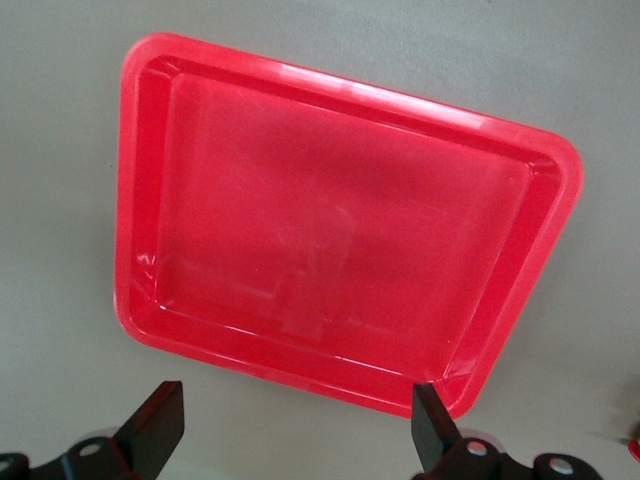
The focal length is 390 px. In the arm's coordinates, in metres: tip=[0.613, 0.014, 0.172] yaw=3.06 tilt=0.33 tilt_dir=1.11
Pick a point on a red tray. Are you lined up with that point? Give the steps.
Red tray: at (330, 235)
Spot straight below the gripper: (336, 236)
Offset right in the image ≈ -0.005 m
Offset up in the image ≈ 0.002 m
Image right, in the arm's axes = (cos(yaw), sin(yaw)) = (cos(3.06), sin(3.06)) = (-0.997, 0.082)
Image up, in the arm's axes = (-sin(yaw), cos(yaw)) = (-0.082, -0.997)
Move = offset right × image right + offset up × image up = -0.005 × (-0.997, 0.082) + 0.002 × (-0.082, -0.997) = (0.005, -0.002) m
Target = tip + move = (0.613, 0.014) + (0.005, -0.002) = (0.618, 0.012) m
Distance to move = √(0.005² + (-0.002)²) = 0.005 m
Lined up (within 0.02 m)? 0.005 < 0.02, so yes
